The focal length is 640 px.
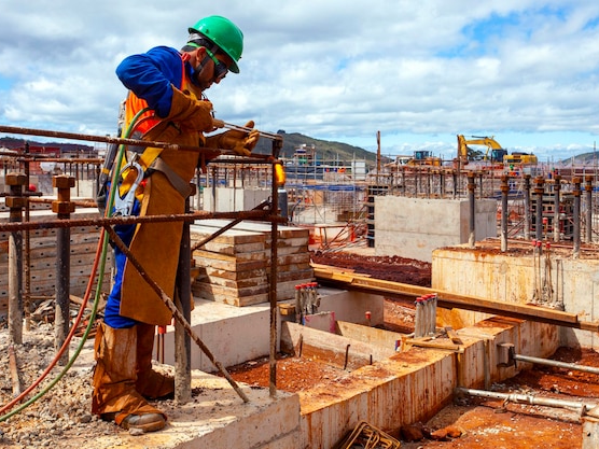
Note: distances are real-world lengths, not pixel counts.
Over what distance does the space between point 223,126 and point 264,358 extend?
20.7 ft

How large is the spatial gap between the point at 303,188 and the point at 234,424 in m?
30.4

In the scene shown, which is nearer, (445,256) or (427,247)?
(445,256)

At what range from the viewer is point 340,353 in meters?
8.73

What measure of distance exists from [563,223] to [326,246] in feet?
31.7

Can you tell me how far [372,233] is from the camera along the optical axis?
23308 mm

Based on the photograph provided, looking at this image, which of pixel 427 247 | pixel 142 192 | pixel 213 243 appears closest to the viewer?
pixel 142 192

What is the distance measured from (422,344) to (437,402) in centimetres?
76

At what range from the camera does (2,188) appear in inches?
952

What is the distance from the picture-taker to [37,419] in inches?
135

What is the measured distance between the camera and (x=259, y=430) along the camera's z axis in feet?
12.4

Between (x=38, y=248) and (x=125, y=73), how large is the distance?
16.8 feet

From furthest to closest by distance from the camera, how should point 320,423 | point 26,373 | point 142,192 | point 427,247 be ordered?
point 427,247
point 320,423
point 26,373
point 142,192

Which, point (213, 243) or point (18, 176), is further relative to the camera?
point (213, 243)

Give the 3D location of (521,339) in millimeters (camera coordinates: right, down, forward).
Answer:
(3084, 1599, 8963)

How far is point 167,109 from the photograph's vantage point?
3173 mm

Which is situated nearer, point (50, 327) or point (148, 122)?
point (148, 122)

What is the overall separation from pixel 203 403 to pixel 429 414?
12.3ft

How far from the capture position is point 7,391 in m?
3.82

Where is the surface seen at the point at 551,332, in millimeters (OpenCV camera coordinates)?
(3827, 1640, 9845)

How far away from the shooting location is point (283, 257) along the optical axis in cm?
1022

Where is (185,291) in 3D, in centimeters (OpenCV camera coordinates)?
(-68, 40, 384)

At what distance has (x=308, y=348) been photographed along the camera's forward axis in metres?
9.23
